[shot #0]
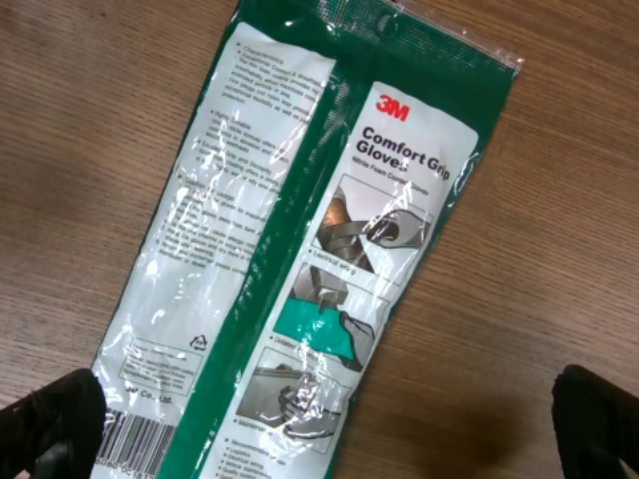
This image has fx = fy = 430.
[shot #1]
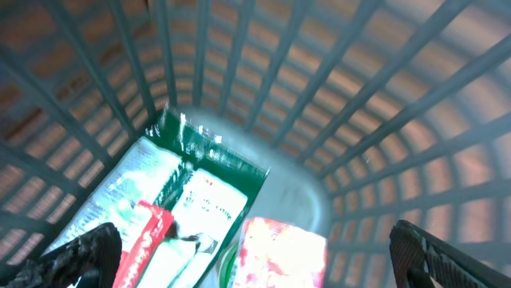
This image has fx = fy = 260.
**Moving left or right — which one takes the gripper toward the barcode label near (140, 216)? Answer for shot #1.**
left

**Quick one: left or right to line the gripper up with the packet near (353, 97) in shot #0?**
right

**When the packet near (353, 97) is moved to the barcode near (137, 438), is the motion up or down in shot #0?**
down

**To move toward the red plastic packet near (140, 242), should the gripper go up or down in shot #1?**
down

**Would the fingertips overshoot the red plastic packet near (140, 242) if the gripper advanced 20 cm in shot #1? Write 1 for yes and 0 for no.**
1

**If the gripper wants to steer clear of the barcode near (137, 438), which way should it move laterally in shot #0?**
right

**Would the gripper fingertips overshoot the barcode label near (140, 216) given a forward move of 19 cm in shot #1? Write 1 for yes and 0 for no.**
1

